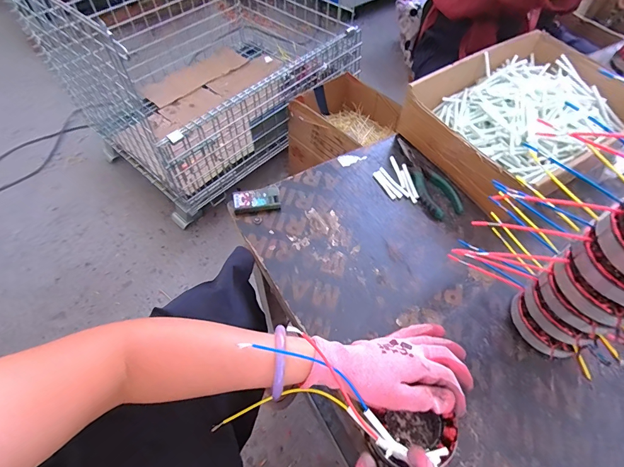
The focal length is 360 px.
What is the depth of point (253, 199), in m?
0.52
